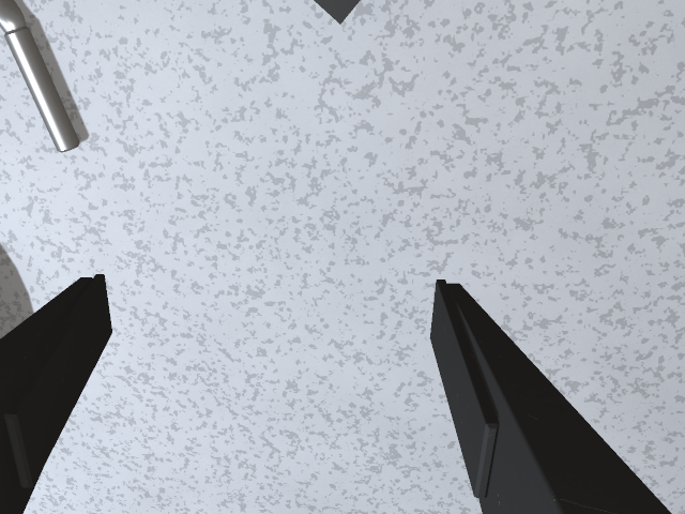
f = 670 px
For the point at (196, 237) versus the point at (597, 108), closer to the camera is the point at (597, 108).
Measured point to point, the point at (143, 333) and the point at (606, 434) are 9.1 in apart.
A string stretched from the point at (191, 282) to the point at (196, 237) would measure 1.0 in.
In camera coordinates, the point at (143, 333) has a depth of 13.1 in.
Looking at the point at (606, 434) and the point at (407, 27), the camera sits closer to the point at (407, 27).
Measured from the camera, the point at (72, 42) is 10.4 in away.
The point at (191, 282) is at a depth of 12.3 in.
